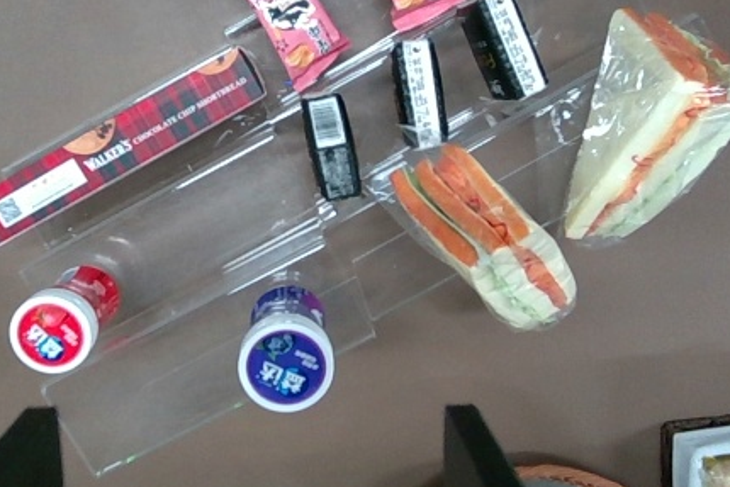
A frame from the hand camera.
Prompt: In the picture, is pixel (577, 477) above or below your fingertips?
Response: In the picture, pixel (577, 477) is below the fingertips.

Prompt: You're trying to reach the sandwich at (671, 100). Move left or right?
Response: From what I can see, right.

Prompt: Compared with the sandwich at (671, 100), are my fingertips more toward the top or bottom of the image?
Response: The fingertips are closer to the bottom edge than the sandwich at (671, 100).

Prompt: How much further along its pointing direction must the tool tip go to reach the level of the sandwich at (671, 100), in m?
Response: It's 0.192 meters.

